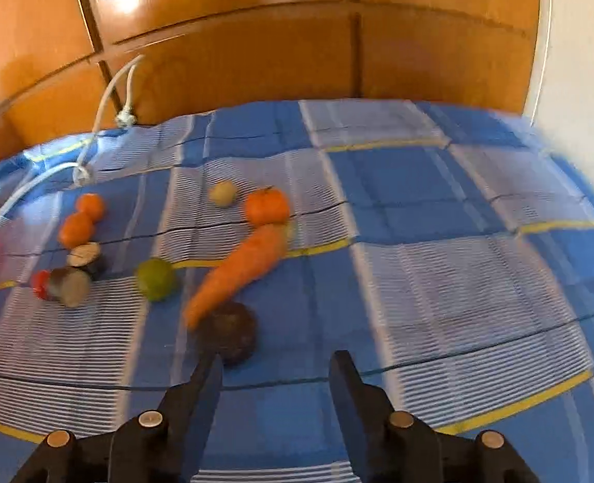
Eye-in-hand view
pixel <103, 238> camera depth: 28.5 cm.
3D dist pixel <106, 47> to pixel <243, 150>: 30.6 cm.
pixel <103, 238> to pixel <304, 131> dist: 27.4 cm.
